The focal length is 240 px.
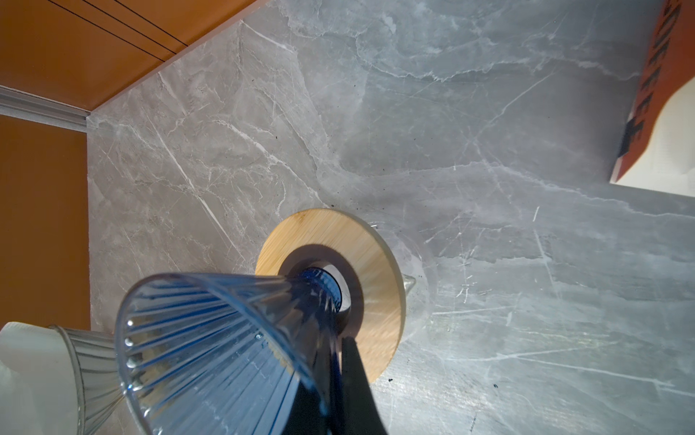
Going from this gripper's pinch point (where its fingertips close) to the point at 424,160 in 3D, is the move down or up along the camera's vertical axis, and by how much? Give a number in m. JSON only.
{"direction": "up", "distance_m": 0.095}

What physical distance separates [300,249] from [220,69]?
349mm

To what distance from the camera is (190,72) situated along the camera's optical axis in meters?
0.40

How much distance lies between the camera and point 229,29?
0.36 meters

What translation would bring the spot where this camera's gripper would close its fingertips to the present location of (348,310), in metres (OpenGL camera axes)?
(0.006, -0.001, -0.041)

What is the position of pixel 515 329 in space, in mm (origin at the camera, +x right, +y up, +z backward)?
(145, -92, -201)

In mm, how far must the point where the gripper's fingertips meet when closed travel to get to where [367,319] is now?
39

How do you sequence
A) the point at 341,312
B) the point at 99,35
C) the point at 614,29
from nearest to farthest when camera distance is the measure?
the point at 341,312, the point at 614,29, the point at 99,35

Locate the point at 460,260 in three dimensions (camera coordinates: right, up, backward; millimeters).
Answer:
(110, -42, -220)

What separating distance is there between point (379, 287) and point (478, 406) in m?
0.18

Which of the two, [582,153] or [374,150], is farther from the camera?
[374,150]

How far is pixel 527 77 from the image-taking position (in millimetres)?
201

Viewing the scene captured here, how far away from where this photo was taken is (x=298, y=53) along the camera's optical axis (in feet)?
1.00

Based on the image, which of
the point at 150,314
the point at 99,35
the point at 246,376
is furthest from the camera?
the point at 99,35

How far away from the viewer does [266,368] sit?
0.12m

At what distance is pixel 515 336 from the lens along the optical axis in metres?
0.20

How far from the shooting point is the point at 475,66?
0.22 metres

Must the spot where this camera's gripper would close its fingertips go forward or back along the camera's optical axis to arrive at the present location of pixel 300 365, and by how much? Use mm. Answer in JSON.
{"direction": "back", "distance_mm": 31}

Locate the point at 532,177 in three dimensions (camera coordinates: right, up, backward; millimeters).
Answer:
(157, 25, -198)

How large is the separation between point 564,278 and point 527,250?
29 mm

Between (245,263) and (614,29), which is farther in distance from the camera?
(245,263)

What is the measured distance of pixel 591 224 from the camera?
0.595 ft

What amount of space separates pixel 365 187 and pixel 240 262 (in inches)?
8.13

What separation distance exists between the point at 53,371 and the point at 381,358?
0.821 ft

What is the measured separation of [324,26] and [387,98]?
12.3cm

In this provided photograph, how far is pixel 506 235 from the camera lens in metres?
0.20

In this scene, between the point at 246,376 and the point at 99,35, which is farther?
the point at 99,35
